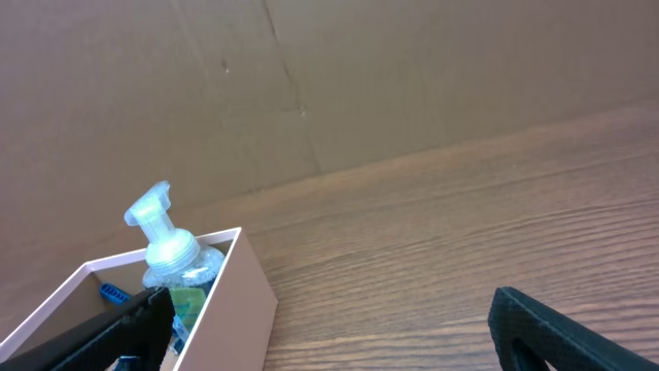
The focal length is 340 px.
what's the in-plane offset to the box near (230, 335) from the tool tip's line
Move the gripper 77 mm to the left and 146 mm down.
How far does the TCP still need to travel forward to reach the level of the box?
Roughly 117 mm.
